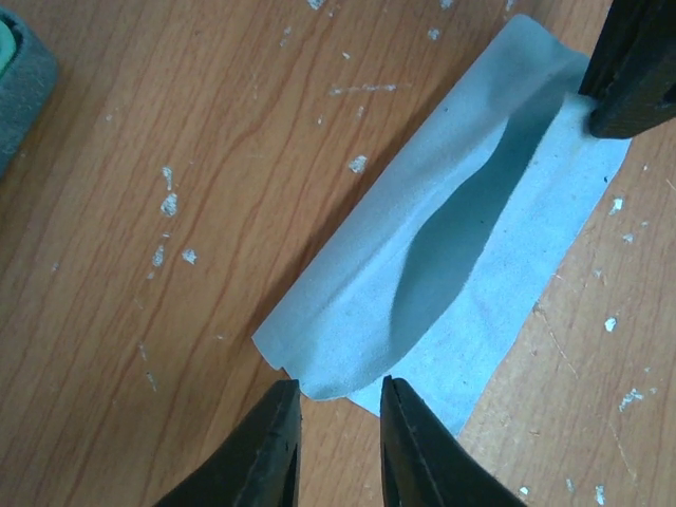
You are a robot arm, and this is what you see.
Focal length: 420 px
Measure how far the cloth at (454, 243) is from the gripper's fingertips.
5.9 cm
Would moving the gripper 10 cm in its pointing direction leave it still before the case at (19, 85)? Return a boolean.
False
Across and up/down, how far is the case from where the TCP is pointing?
Left by 8.5 cm, up by 6.7 cm
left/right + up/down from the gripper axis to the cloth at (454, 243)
Right by 3.4 cm, up by 2.3 cm
